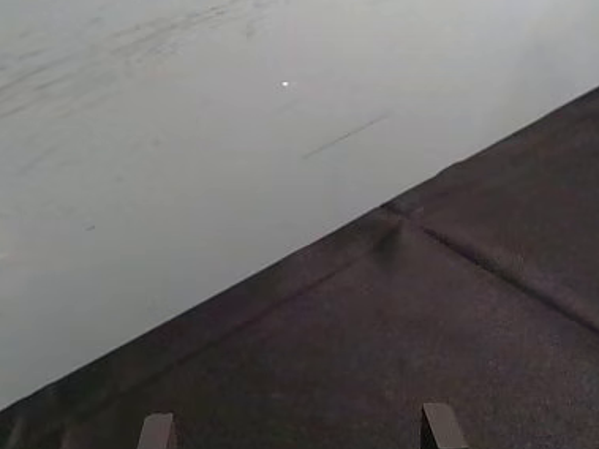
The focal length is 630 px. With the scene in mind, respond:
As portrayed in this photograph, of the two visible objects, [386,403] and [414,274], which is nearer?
[386,403]

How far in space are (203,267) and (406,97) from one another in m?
0.290

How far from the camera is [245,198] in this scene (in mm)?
670

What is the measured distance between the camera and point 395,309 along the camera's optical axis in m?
0.439

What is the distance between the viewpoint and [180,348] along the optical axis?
1.646 ft

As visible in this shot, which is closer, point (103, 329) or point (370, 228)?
point (370, 228)

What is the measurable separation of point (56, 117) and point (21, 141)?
0.040m

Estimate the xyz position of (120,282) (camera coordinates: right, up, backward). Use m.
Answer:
(-0.189, -0.061, -0.660)

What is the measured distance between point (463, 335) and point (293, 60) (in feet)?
1.175

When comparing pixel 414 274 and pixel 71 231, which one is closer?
pixel 414 274

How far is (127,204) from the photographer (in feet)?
2.090

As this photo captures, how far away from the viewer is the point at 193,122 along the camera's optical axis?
0.627 m

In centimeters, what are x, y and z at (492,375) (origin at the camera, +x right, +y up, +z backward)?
(10.5, -8.2, -34.9)

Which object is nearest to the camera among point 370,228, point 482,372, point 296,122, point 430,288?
point 482,372

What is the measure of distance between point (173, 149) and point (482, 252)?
0.328m

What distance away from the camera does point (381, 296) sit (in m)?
0.459

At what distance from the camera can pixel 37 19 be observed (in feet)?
1.833

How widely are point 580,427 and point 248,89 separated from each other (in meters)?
0.448

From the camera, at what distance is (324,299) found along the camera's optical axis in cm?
48.5

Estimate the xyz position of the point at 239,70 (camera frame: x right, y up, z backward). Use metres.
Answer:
(-0.060, 0.155, -0.623)

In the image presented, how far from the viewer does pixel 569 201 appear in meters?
0.463

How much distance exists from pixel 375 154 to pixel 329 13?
0.161 metres

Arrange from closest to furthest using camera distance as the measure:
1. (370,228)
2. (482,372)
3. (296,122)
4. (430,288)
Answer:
(482,372) < (430,288) < (370,228) < (296,122)
